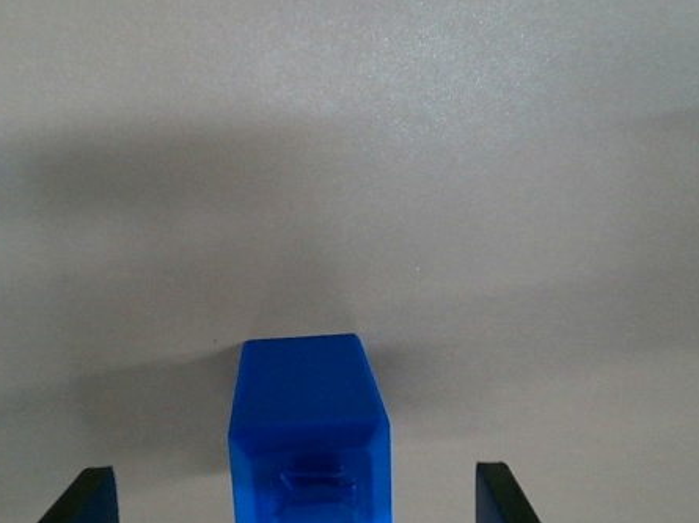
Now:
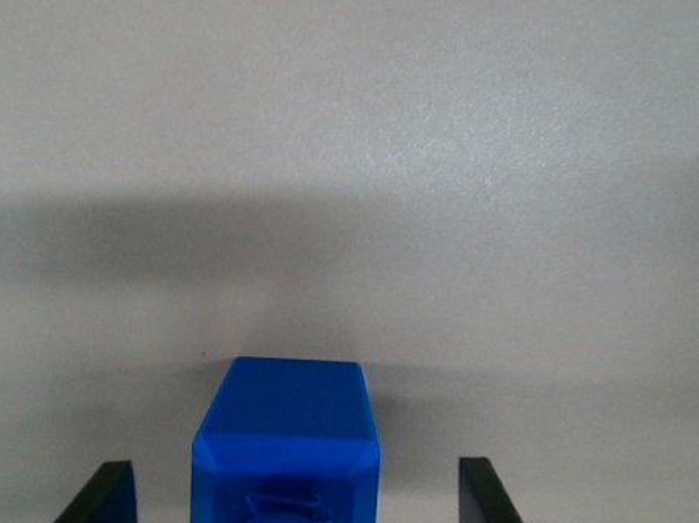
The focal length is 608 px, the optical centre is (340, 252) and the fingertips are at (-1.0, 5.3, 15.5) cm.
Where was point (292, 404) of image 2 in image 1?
[306, 386]
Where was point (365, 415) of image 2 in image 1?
[372, 391]
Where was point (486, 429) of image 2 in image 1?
[477, 376]
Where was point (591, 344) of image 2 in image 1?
[563, 294]
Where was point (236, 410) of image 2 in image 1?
[257, 403]
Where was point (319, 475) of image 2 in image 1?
[340, 449]
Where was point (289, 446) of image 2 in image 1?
[312, 429]
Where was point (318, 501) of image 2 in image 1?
[342, 472]
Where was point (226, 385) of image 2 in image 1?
[243, 377]
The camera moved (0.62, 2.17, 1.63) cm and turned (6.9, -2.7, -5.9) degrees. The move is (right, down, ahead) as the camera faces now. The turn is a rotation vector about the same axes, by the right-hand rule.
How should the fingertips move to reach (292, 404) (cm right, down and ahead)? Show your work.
Same point in image 1: (306, 386)
Lens distortion: small
With the camera's turn undone = (306, 386) rotated by (-6.9, 2.7, 5.9) degrees = (316, 462)
Disparity in y = 462 − 404 = 58 px
Pixels from centre = 462 − 252 = 210 px
Depth = (focal length × move down − pixels from centre × move ahead) ÷ disparity = (608 × 2.17 − 210 × 1.63) ÷ 58 = (1319.36 − 342.3) ÷ 58 = 977.06 ÷ 58 = 16.8 cm
Right of the camera = (x − centre x) × depth ÷ focal length = (292 − 340) × 16.8 ÷ 608 = -1.3 cm
Down from the camera = (y − centre y) × depth ÷ focal length = (404 − 252) × 16.8 ÷ 608 = 4.2 cm
From the fingertips = (right, down, depth) − fingertips = (-1.3, 4.2, 16.8) − (-1.0, 5.3, 15.5) = (-0.3, -1.1, 1.3) cm
Between the fingers? no
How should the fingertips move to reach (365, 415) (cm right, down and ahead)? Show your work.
Same point in image 1: (372, 391)
Lens distortion: small
With the camera's turn undone = (372, 391) rotated by (-6.9, 2.7, 5.9) degrees = (384, 475)
Disparity in y = 475 − 415 = 60 px
Pixels from centre = 475 − 252 = 223 px
Depth = (focal length × move down − pixels from centre × move ahead) ÷ disparity = (608 × 2.17 − 223 × 1.63) ÷ 60 = (1319.36 − 363.49) ÷ 60 = 955.87 ÷ 60 = 15.9 cm
Right of the camera = (x − centre x) × depth ÷ focal length = (365 − 340) × 15.9 ÷ 608 = 0.7 cm
Down from the camera = (y − centre y) × depth ÷ focal length = (415 − 252) × 15.9 ÷ 608 = 4.3 cm
From the fingertips = (right, down, depth) − fingertips = (0.7, 4.3, 15.9) − (-1.0, 5.3, 15.5) = (1.7, -1.0, 0.4) cm
Between the fingers? maybe
